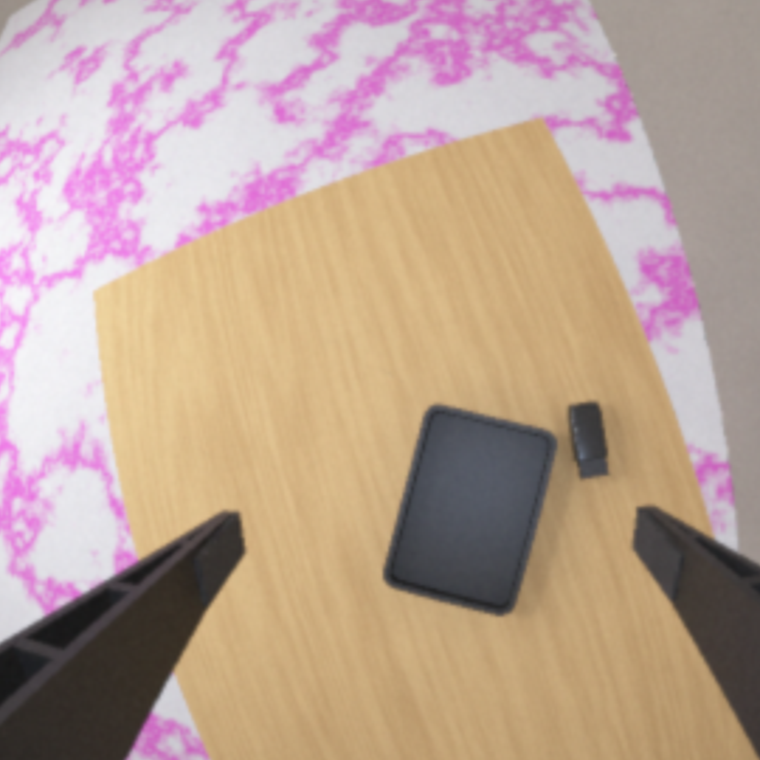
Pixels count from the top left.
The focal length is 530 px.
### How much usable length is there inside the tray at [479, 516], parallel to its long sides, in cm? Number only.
11.1

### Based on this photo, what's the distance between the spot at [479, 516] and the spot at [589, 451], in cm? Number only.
7.9

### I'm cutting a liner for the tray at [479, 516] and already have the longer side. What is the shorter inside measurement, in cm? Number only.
7.6

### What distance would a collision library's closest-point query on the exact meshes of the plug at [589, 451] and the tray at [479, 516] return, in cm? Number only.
1.1

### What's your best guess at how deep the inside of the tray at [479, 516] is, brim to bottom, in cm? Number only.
1.3

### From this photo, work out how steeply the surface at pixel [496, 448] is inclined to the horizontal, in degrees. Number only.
0

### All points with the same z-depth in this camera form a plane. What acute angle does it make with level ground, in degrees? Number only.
15

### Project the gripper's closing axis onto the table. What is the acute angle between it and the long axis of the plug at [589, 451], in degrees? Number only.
84

